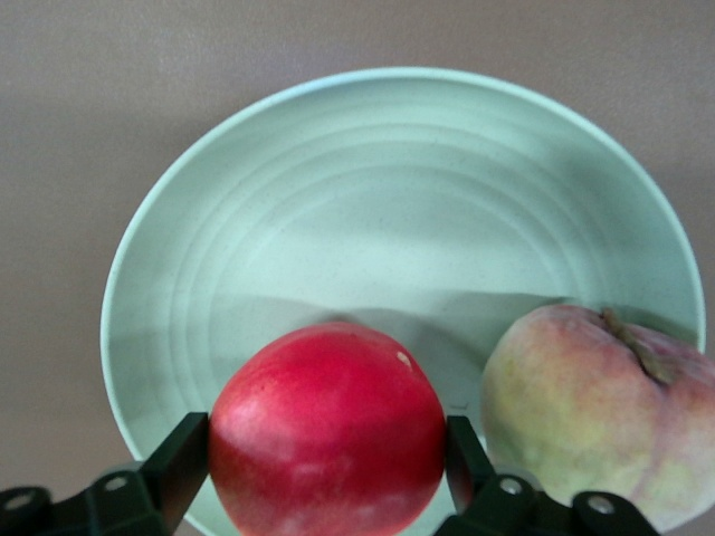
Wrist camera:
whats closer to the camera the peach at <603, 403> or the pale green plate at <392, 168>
the peach
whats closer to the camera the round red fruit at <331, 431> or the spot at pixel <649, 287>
the round red fruit at <331, 431>
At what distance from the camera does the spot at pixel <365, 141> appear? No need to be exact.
approx. 0.15 m
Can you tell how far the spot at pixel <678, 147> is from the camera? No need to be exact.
approx. 0.16 m
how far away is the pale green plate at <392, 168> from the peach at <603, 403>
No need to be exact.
approx. 0.10 m
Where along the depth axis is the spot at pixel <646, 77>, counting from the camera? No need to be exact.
approx. 0.16 m
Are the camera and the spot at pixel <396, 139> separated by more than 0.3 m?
no
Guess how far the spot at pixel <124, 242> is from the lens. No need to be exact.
approx. 0.15 m
